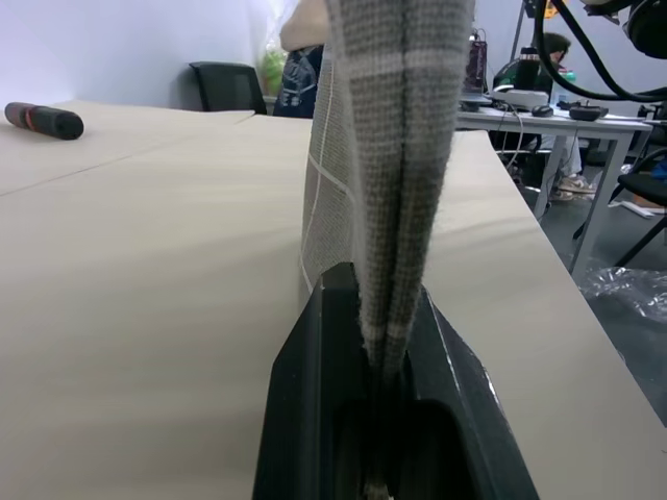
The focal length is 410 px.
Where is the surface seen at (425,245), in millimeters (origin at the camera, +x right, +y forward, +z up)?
(14, 61, 1)

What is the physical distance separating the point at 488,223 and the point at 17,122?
0.571 m

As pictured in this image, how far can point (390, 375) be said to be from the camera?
63 mm

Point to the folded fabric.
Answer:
(401, 156)

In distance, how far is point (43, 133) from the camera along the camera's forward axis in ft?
1.583

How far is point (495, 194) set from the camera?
385mm

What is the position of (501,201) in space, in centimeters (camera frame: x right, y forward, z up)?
(15.1, 36.6, 4.5)

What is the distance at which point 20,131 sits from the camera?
0.503 meters

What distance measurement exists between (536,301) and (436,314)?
16.9cm

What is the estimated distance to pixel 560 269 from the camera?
0.254 m

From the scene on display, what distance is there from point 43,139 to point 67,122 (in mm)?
39

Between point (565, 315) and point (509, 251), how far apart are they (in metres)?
0.073

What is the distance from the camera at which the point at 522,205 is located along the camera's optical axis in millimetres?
362

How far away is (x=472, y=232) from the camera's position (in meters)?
0.294

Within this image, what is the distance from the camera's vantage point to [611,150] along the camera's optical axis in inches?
47.69
